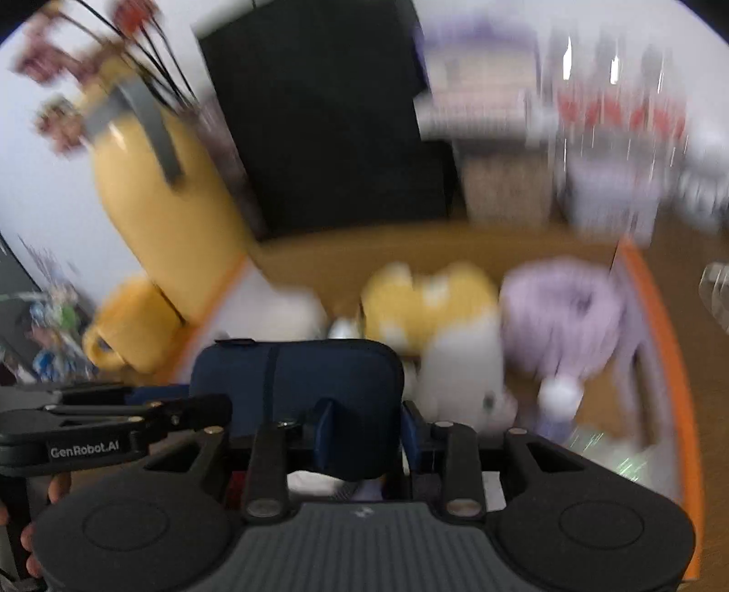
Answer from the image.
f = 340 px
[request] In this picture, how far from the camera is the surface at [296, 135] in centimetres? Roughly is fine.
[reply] Close to 34 centimeters.
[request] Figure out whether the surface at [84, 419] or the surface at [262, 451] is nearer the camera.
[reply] The surface at [262, 451] is closest.
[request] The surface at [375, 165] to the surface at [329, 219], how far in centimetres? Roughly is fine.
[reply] Roughly 10 centimeters.
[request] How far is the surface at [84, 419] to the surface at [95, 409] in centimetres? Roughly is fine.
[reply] Around 1 centimeter.
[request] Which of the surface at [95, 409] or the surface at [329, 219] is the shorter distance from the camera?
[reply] The surface at [95, 409] is closer.
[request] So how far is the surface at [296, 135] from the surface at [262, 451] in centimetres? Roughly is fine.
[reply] Around 37 centimeters, point to point.
